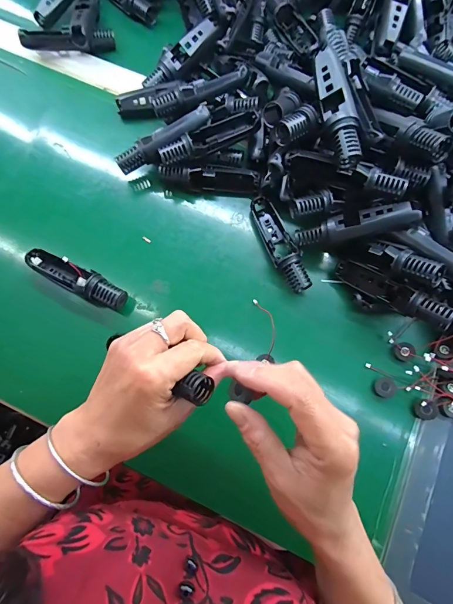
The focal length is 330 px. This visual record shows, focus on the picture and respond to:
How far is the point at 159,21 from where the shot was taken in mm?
512

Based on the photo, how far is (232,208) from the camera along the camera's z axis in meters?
0.408

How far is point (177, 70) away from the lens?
1.404ft

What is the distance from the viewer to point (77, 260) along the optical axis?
394 mm

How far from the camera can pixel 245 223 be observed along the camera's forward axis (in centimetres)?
40.3

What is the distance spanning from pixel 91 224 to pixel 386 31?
44.4 cm

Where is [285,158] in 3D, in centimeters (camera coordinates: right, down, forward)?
(6.2, -15.0, 34.3)

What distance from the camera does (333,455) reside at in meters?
0.203

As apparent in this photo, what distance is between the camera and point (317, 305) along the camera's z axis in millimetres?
382

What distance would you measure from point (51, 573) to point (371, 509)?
0.933 ft

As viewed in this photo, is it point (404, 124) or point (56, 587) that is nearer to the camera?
point (56, 587)

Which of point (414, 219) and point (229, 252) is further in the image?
point (229, 252)

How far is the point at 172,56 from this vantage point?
424mm

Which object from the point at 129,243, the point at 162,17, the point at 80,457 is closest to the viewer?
the point at 80,457

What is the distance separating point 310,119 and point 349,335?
0.763 feet

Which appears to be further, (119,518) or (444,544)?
(444,544)

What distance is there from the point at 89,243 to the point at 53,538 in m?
0.294

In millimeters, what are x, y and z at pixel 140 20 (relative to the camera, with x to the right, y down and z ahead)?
(-127, -417, 485)

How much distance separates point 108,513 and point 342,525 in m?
0.174

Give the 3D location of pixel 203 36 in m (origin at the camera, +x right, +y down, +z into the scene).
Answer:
(-0.029, -0.343, 0.424)

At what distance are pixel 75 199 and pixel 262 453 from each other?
0.362 meters

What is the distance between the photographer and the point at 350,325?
37.7cm

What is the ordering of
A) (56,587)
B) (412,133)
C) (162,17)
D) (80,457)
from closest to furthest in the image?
(56,587) → (80,457) → (412,133) → (162,17)
